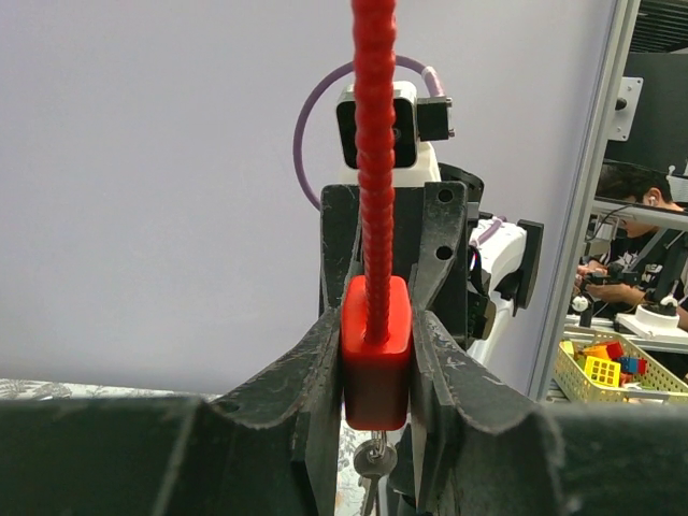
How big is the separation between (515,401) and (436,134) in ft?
0.66

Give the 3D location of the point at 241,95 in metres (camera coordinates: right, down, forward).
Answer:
(-0.156, -0.251, 0.733)

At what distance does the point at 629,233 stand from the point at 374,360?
1.38 metres

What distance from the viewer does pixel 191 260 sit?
31.49 inches

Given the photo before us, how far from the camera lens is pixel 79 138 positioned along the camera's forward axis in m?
0.76

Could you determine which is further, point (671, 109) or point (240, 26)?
point (671, 109)

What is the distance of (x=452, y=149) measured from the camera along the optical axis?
2.390 ft

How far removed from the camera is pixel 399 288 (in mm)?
130

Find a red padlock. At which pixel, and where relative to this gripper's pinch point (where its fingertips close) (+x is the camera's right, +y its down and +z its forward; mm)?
(375, 355), offset (-5, 3, -38)

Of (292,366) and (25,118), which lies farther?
(25,118)

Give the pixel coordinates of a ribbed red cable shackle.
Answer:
(374, 129)

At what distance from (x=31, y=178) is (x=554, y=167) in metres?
0.83

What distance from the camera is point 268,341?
832 mm

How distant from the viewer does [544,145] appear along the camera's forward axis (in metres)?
0.72

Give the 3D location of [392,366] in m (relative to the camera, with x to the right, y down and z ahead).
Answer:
(0.012, 0.026, 0.111)

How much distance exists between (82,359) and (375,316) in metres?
0.89

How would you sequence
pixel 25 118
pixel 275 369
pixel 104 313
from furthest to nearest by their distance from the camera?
1. pixel 104 313
2. pixel 25 118
3. pixel 275 369

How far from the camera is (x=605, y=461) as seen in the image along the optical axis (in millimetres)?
30

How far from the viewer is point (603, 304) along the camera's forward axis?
1310 millimetres
